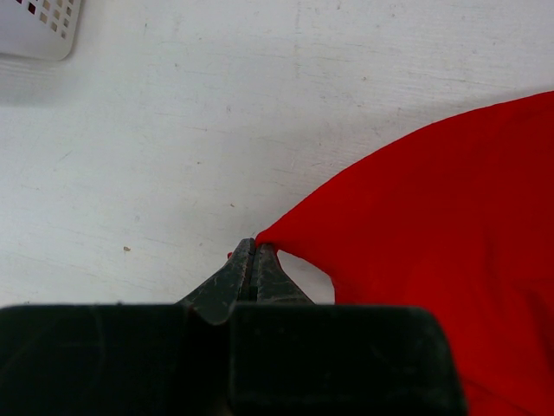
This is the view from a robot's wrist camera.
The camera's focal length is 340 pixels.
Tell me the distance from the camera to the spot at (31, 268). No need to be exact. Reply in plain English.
I'd say 32 cm.
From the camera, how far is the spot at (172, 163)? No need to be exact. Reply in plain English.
30 cm from the camera.
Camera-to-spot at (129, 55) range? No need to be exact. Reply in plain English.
Around 31 cm.
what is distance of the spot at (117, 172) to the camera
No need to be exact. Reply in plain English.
It's roughly 31 cm from the lens.
